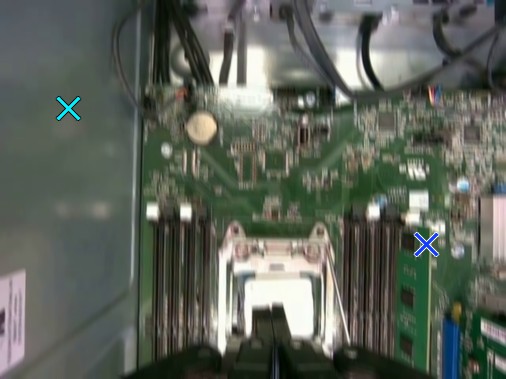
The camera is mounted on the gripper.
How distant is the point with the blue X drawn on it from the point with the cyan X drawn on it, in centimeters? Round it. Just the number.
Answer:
19
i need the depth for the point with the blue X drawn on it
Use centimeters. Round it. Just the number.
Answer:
18
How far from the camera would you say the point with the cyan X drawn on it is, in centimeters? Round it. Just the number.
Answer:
13
